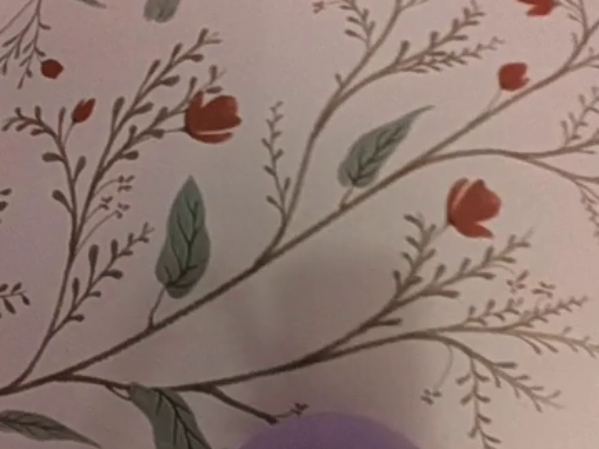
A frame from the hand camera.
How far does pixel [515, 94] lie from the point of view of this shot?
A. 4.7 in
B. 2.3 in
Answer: A
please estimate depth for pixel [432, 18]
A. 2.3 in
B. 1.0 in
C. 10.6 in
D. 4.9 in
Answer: D
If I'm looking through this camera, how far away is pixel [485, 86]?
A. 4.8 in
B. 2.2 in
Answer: A
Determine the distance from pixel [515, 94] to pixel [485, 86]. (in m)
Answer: 0.009 m
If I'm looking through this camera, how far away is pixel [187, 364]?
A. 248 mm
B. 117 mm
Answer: B
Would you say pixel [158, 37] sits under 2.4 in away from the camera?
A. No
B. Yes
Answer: A
